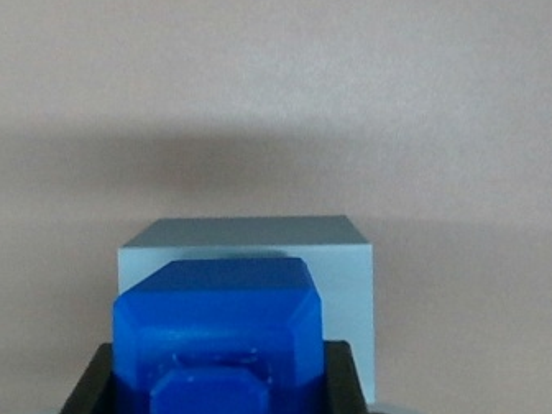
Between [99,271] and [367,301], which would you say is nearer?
[367,301]

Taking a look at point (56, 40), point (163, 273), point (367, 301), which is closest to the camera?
point (163, 273)

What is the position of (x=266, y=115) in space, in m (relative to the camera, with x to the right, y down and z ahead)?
(-0.004, -0.043, 0.298)

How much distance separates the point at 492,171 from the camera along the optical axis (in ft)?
0.991

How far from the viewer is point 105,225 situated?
303 millimetres

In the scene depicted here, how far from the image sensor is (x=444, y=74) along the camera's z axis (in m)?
0.296

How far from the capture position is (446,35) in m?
0.294

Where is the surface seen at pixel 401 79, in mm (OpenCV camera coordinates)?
(60, -60, 297)

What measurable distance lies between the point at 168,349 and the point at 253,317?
0.019 meters

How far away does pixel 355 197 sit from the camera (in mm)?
303

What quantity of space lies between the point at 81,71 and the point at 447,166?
0.590 ft

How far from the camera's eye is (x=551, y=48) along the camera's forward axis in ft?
0.969

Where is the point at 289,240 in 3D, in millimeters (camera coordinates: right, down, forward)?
(5, 11, 212)

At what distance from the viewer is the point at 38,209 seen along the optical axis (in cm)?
30.2

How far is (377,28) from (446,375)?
0.169m

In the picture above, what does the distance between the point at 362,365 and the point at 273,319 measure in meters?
0.079

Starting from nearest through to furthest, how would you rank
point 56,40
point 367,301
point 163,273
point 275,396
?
point 275,396, point 163,273, point 367,301, point 56,40

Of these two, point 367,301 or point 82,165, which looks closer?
point 367,301

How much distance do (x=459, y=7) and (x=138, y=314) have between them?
22.6cm

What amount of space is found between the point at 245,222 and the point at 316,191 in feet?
0.143

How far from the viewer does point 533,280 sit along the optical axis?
30.8 cm

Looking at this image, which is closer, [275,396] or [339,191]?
[275,396]

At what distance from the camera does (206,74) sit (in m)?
0.295
